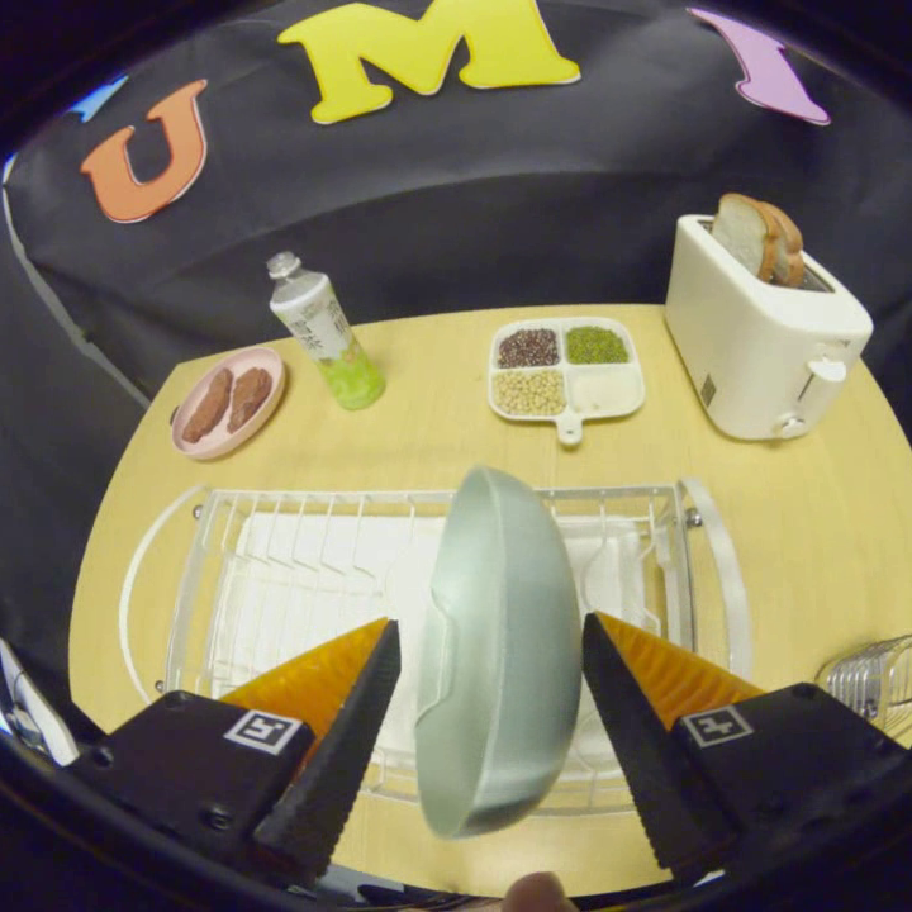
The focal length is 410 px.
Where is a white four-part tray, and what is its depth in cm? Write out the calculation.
Position in the image: (565, 367)
Opposite edges: (488, 381), (642, 381)
Size in pixels = 642 - 488 = 154 px
Physical size: about 17.3 cm
Distance from the camera = focal length * physical size / size in pixels = 410 * 17.3 / 154 = 46.1 cm
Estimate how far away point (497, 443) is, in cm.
40.7
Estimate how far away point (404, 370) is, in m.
0.503
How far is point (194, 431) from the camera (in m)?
0.477
